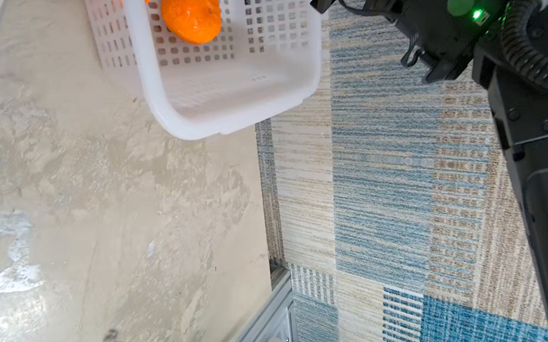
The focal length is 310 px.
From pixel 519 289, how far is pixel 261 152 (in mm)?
410

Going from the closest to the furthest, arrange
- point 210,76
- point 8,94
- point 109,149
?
point 8,94
point 109,149
point 210,76

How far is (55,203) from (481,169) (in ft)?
1.469

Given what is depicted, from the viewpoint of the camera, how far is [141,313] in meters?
0.323

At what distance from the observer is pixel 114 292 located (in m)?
0.296

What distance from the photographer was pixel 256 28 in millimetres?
402

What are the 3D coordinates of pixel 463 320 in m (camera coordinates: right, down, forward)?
(0.284, 0.210, 0.438)

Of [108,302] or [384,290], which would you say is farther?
[384,290]

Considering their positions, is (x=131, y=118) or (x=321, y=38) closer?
(x=131, y=118)

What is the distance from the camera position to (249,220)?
478 millimetres

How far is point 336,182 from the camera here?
0.486 metres

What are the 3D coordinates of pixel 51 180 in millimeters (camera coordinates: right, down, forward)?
(-172, 7, 245)

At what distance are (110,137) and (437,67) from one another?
10.85 inches

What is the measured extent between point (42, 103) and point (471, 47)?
0.307 m

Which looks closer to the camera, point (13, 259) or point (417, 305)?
point (13, 259)

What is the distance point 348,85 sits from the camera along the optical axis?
43.0cm

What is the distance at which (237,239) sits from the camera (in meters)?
0.456

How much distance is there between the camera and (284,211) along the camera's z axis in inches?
22.15

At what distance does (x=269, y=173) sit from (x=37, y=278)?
13.95 inches

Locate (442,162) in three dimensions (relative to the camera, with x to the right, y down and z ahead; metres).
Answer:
(0.220, -0.009, 0.392)

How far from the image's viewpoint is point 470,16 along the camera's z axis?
0.197 metres

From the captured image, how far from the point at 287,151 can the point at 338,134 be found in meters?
0.097

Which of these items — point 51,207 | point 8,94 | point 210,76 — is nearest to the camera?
point 8,94
